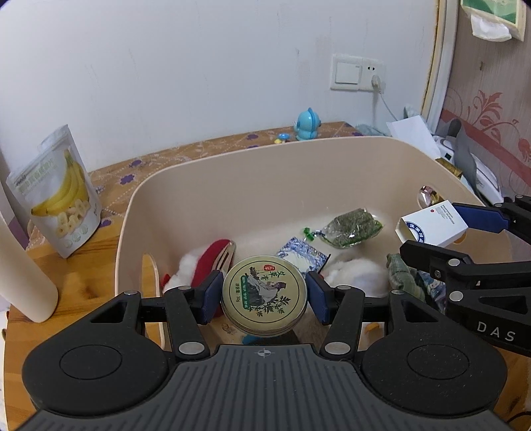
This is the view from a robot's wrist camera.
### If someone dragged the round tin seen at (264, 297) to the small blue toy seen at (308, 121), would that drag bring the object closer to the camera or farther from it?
farther

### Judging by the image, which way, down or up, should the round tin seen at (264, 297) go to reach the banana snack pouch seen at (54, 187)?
up

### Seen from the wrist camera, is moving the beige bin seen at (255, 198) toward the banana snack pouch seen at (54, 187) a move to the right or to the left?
left

